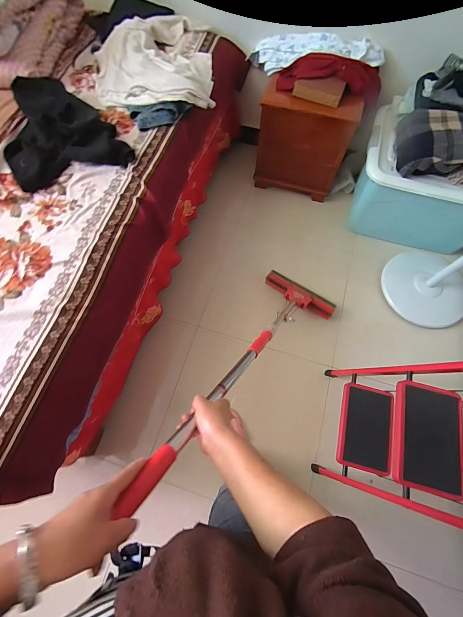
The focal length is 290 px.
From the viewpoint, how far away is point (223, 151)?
1.566 meters

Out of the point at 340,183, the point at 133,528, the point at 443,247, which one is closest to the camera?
the point at 133,528

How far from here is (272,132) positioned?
4.201ft

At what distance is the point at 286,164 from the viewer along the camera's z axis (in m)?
1.396

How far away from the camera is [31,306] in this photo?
0.742m

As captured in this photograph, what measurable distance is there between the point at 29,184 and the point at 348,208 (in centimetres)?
135.1

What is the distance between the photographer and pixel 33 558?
24.1 centimetres

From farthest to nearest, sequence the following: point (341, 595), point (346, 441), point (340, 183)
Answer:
point (340, 183) → point (346, 441) → point (341, 595)

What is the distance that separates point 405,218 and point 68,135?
4.377ft

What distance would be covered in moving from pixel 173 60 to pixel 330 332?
4.039ft

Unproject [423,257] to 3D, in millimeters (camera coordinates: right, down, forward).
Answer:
(849, -224, 1270)

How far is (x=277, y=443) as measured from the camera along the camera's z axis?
111.1 cm

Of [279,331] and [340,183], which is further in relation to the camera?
[340,183]

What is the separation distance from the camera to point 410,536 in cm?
97.1

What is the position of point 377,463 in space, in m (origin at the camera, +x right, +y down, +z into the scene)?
(0.476, 0.507, 0.939)

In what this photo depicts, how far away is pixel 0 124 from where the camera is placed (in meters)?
1.017

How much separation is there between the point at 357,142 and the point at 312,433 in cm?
134.2

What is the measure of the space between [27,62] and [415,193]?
157.0cm

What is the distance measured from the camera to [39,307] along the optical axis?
74.1cm

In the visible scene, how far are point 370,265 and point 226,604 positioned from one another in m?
1.447

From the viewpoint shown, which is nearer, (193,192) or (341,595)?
(341,595)

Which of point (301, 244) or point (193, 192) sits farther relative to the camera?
point (301, 244)

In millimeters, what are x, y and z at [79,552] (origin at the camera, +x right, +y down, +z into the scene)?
(-139, 222, 261)
